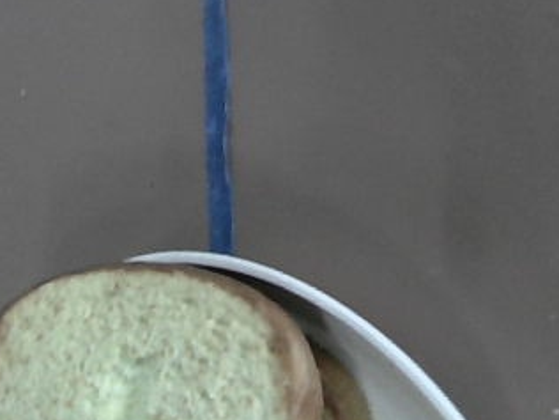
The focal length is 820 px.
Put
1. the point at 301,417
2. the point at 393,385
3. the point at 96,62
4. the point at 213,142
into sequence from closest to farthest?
the point at 301,417 < the point at 393,385 < the point at 213,142 < the point at 96,62

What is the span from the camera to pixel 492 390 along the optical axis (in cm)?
23.0

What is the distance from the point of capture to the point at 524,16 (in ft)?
0.711

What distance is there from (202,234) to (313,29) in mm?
77

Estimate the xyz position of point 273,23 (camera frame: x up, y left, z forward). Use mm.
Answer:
(58, 2, 253)

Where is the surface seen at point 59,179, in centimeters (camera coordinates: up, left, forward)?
(1.1, 8.2, 30.2)

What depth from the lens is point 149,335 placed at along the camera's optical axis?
0.224 metres

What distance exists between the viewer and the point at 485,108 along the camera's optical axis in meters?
0.224

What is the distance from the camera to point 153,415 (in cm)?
22.1

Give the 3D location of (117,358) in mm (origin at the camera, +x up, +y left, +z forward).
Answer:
(-40, 44, 226)

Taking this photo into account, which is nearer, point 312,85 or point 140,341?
point 140,341

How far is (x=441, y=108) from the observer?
0.230 m

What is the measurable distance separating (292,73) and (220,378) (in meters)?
0.094

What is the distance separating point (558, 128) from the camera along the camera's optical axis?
0.216 metres

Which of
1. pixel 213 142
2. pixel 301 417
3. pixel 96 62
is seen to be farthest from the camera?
pixel 96 62

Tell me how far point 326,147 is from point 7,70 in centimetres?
14.1

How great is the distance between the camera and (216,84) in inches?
10.41

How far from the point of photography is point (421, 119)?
0.763 ft

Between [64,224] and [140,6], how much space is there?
3.38 inches

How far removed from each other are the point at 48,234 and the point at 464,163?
0.524 feet

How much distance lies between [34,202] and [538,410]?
19.0 cm

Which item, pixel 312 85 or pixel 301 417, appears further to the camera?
pixel 312 85

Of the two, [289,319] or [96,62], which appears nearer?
[289,319]
